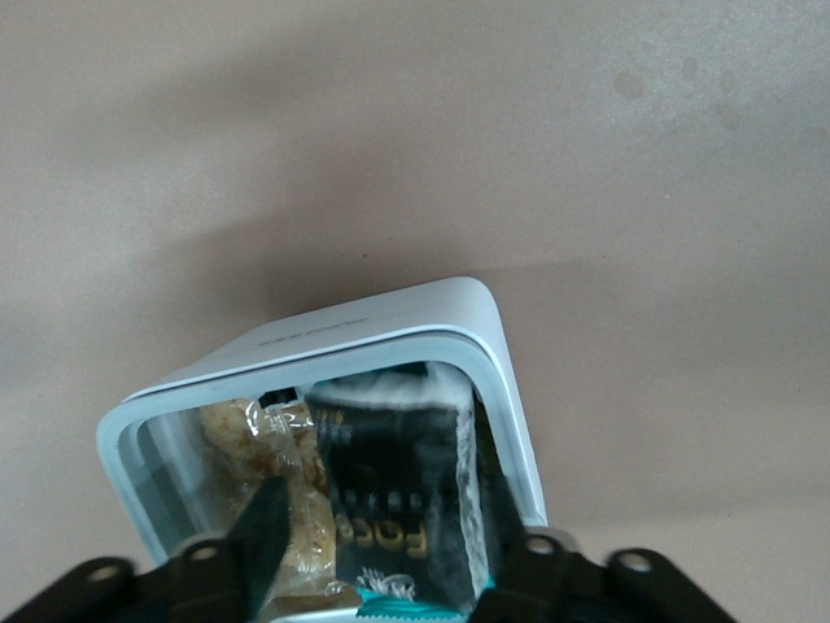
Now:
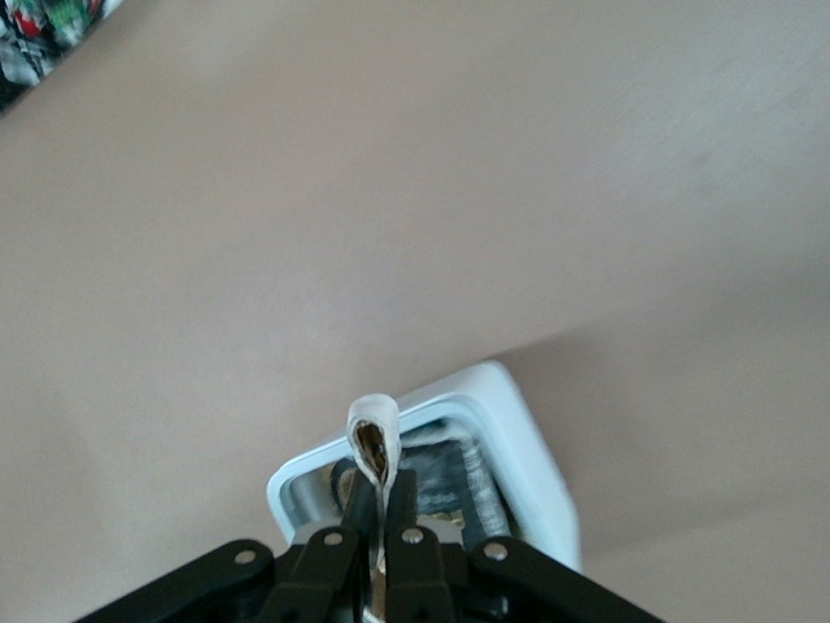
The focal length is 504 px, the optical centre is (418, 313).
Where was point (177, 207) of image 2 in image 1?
out of view
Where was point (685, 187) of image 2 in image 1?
out of view
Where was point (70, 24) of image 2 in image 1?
out of view
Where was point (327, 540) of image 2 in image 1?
on the gripper
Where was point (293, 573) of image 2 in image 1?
on the gripper
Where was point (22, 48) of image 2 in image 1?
out of view
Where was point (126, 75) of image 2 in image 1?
out of view
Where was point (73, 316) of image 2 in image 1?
out of view
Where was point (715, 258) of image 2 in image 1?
out of view
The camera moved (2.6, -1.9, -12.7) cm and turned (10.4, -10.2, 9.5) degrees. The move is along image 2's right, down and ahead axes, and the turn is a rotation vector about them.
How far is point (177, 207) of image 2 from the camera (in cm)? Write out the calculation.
Same point in image 1: out of view, so can't triangulate
Depth by eye ≈ 43.5 cm
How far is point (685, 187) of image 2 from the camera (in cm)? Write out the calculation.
Same point in image 1: out of view, so can't triangulate
Depth by eye ≈ 32.5 cm
